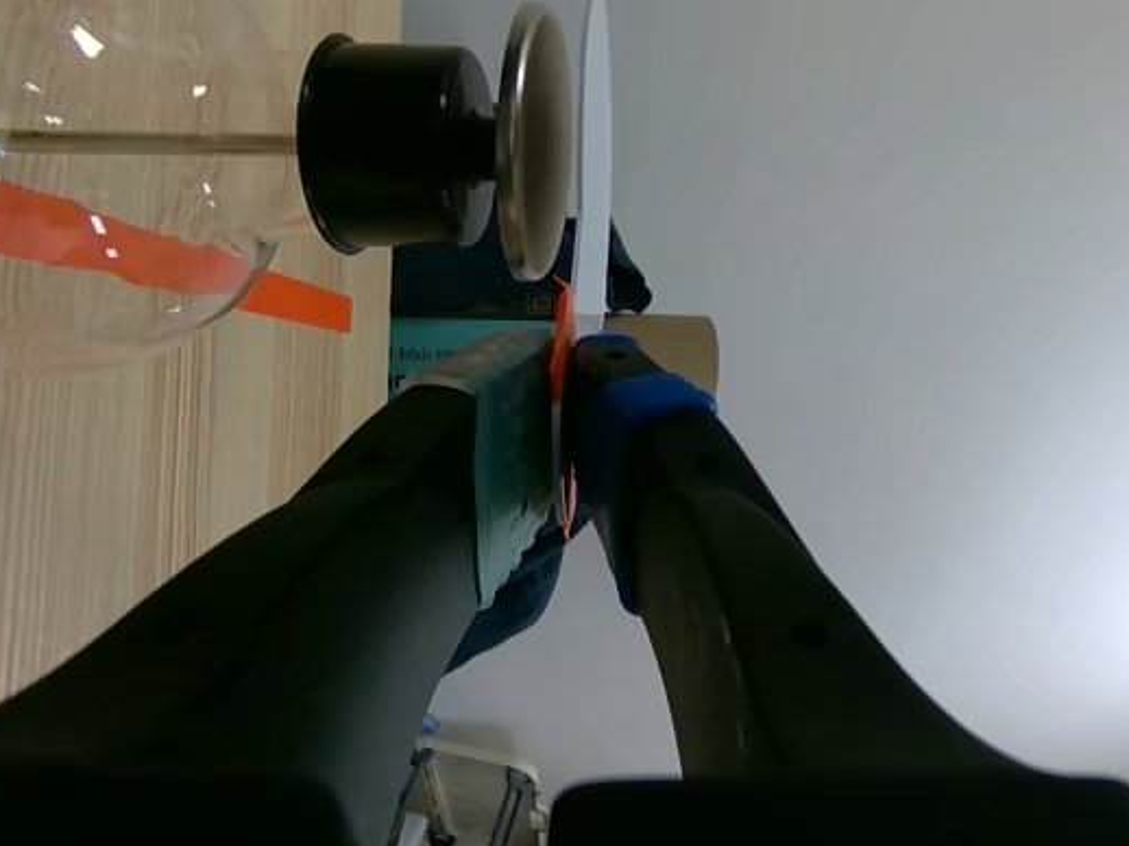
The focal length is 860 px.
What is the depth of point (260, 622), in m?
0.064
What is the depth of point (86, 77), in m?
0.251
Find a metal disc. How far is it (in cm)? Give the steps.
Position in the image: (532, 101)
Endpoints: (529, 280), (538, 5)
Size in the image = √((538 - 529)² + (280 - 5)²) = 275 px
Real size ≈ 4.6 cm
Depth = focal length × real size / size in the image = 860 × 4.6 / 275 = 14.4 cm
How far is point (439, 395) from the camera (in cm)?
10.0
